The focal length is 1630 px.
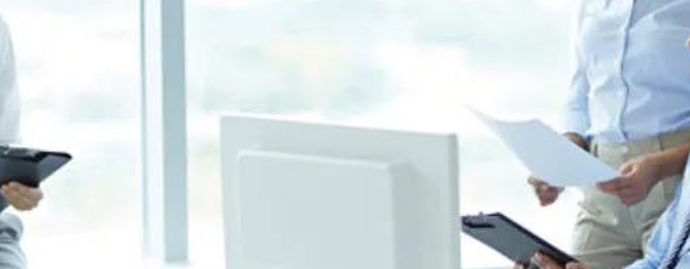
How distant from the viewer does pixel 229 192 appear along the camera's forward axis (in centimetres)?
227

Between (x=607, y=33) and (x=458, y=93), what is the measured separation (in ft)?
4.44

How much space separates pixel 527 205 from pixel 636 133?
150 cm

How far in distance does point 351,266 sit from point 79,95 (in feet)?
7.48

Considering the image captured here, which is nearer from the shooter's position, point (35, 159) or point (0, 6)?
point (35, 159)

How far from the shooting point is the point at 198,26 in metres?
4.34

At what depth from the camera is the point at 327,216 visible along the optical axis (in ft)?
6.95

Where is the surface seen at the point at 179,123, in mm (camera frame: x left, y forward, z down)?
(427, 4208, -28)

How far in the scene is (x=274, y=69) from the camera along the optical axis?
174 inches

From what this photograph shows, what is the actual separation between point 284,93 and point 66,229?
0.69 m

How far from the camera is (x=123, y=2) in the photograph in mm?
4285

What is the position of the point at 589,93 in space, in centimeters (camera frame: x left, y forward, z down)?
(-51, 339, -9)

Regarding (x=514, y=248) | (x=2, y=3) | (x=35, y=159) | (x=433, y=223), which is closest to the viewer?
(x=433, y=223)

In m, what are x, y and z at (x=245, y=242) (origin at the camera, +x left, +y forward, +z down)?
(0.14, 2.24, 0.15)

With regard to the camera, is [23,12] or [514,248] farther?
[23,12]

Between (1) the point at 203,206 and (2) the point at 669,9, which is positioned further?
(1) the point at 203,206

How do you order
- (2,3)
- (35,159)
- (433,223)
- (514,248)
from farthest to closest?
(2,3), (35,159), (514,248), (433,223)

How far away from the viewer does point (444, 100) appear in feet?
15.1

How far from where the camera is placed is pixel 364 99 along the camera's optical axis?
14.8 feet

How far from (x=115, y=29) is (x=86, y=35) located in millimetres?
81

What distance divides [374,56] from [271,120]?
7.64 ft

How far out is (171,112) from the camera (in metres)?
4.20

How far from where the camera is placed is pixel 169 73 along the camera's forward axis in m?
4.18
